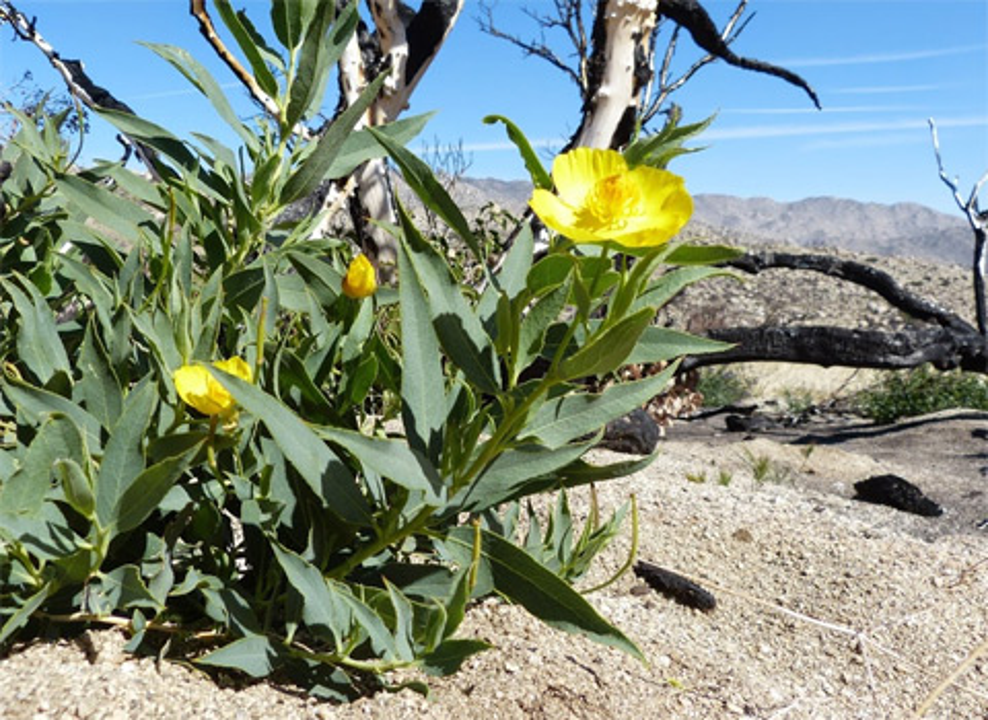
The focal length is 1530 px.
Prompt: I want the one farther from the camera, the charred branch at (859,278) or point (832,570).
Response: the charred branch at (859,278)

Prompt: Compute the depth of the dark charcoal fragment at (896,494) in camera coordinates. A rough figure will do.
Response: around 2.0 m

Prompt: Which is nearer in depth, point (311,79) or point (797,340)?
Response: point (311,79)

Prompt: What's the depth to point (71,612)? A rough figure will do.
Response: around 1.0 m

